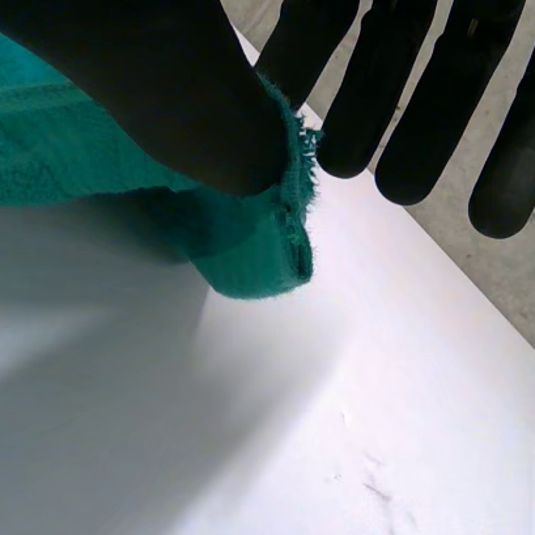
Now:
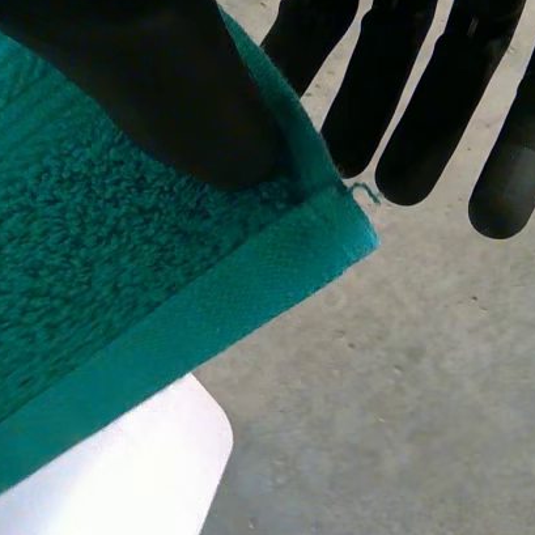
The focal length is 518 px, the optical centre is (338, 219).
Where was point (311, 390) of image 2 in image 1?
out of view
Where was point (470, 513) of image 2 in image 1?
out of view
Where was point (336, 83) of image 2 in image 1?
out of view
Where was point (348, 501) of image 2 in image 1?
out of view
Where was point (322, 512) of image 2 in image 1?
out of view
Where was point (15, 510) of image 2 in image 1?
[478, 511]
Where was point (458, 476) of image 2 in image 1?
out of view
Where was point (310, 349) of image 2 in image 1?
out of view
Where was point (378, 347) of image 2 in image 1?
out of view
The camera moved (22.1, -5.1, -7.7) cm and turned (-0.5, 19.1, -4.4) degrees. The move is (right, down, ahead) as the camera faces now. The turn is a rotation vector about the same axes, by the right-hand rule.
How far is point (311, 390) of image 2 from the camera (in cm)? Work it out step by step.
Match in image 1: out of view, so can't triangulate
Depth ≈ 72.3 cm
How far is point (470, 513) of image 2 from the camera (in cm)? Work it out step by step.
Match in image 1: out of view, so can't triangulate
Depth ≈ 73.5 cm
